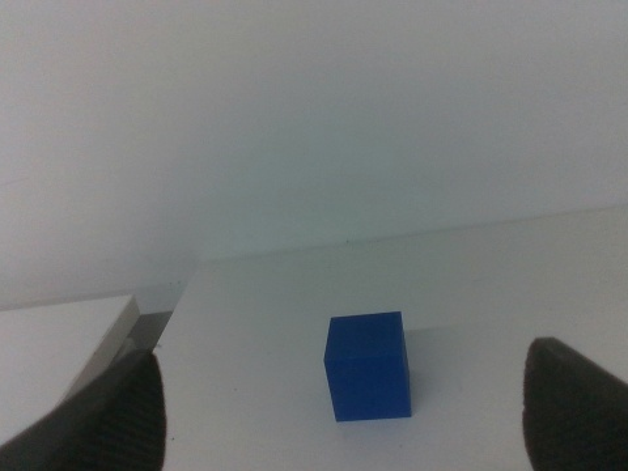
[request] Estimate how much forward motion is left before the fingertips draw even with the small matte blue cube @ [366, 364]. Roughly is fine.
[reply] about 22 centimetres
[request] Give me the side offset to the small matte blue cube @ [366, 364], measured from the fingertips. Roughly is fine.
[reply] 2 centimetres to the right
